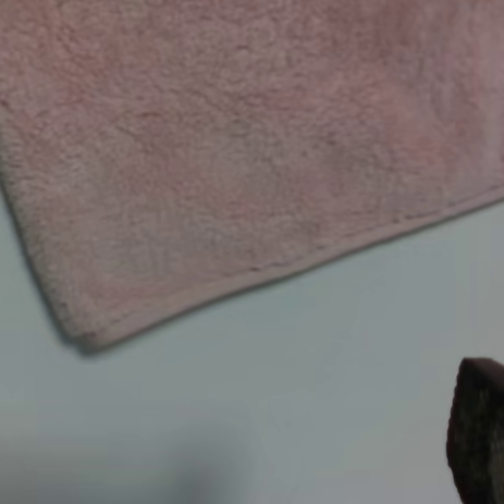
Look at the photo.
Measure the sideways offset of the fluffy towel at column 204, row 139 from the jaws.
Right by 0.5 cm

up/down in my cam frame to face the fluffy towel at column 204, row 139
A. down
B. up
B

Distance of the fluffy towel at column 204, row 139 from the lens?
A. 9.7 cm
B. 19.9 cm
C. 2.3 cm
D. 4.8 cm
B

